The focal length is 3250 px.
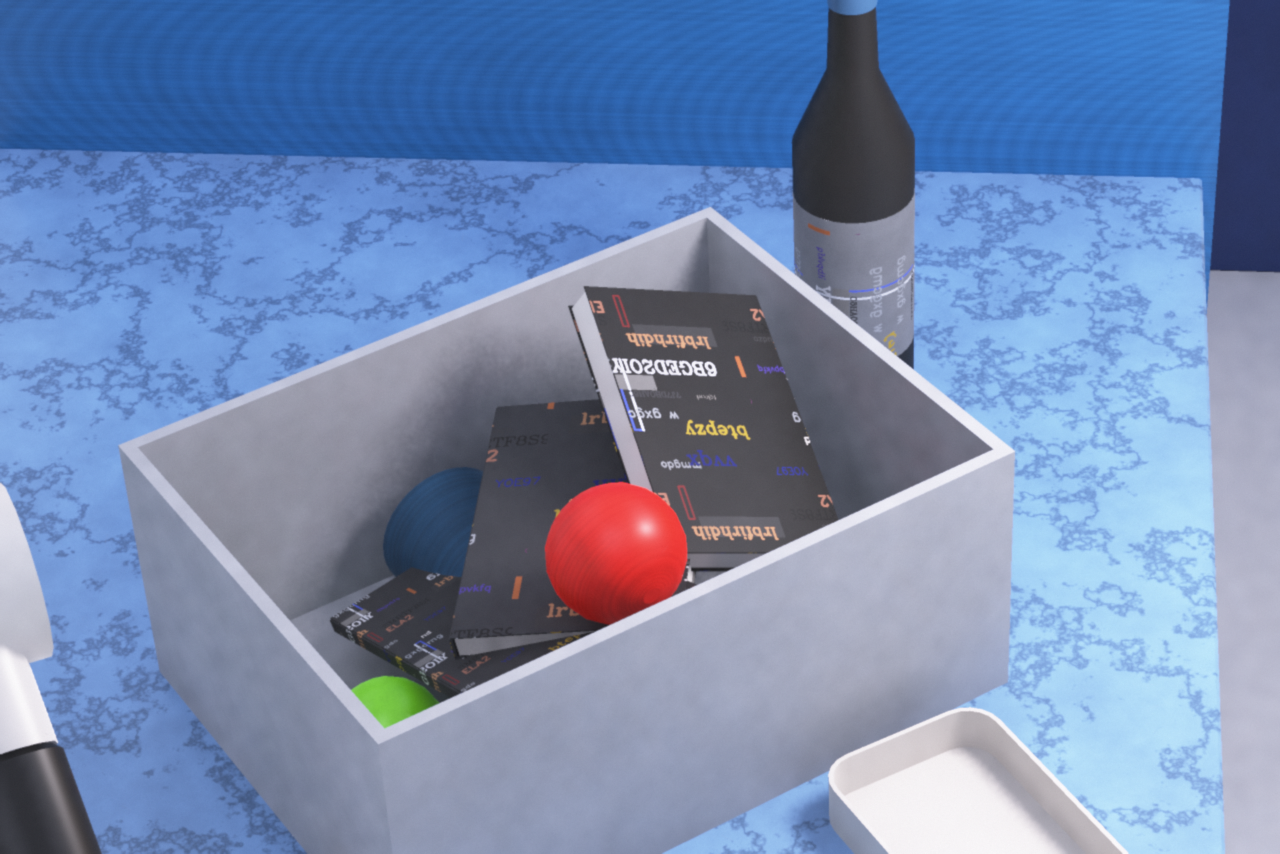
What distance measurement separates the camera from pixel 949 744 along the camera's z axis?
1.83m

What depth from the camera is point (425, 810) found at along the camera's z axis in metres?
1.66

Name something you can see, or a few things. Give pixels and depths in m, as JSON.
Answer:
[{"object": "book", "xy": [704, 418], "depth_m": 1.848}]

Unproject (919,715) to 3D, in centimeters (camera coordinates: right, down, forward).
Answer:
(15.9, 16.4, 185.4)

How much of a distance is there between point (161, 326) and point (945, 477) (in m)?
0.67

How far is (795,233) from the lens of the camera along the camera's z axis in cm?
204.0

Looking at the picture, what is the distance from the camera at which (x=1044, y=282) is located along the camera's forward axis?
2.20 metres

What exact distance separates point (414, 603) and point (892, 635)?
0.28 m

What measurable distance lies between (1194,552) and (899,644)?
252mm

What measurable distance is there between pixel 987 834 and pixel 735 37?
2.301ft

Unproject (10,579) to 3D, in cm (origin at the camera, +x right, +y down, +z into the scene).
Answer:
(-23.9, 5.8, 123.2)

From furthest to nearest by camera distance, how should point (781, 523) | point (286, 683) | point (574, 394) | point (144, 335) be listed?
point (144, 335), point (574, 394), point (781, 523), point (286, 683)

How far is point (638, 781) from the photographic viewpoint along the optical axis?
5.725 ft

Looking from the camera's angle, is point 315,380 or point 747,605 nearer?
point 747,605

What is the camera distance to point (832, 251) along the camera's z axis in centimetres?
201.6

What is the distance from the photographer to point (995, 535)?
1.81 m

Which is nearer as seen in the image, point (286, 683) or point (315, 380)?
point (286, 683)

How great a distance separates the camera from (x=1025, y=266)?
2.21m
